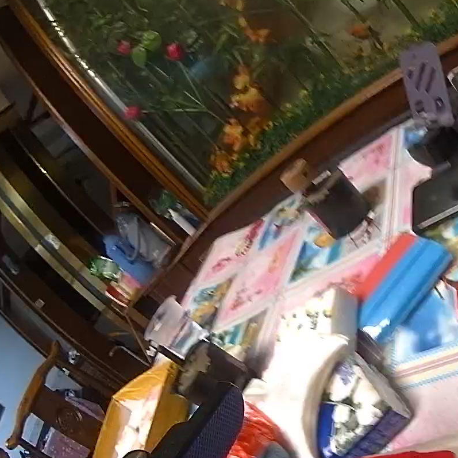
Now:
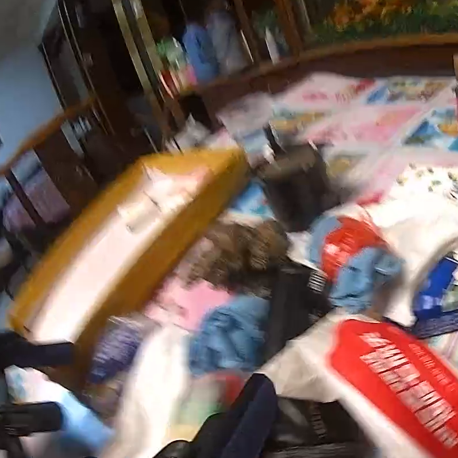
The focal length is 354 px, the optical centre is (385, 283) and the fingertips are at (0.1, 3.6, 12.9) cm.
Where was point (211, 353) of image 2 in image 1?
out of view
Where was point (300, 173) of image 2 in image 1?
[202, 375]
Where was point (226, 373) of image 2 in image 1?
out of view
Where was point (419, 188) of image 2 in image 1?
[292, 337]
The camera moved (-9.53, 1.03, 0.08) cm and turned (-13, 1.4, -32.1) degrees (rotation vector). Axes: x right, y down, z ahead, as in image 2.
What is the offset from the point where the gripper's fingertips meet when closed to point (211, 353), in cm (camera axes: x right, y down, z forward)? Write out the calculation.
Same point in image 1: out of view, so can't triangulate
Depth by eye: about 18.2 cm
Right of the camera: about -9.9 cm
Down from the camera: about 4.0 cm
Offset = (right, down, depth) - fingertips = (-9.9, 4.0, 18.2) - (0.1, 3.6, 12.9) = (-10.0, 0.4, 5.3) cm
Is that point where the fingertips would close? no
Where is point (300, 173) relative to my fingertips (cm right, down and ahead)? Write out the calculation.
Same point in image 1: (202, 375)
Lens distortion: too large to triangulate
Depth by eye: about 25.7 cm
Right of the camera: about -6.5 cm
Down from the camera: about -8.4 cm
Offset = (right, down, depth) - fingertips = (-6.5, -8.4, 25.7) - (0.1, 3.6, 12.9) = (-6.6, -12.0, 12.8) cm
Is that point where the fingertips would close? no
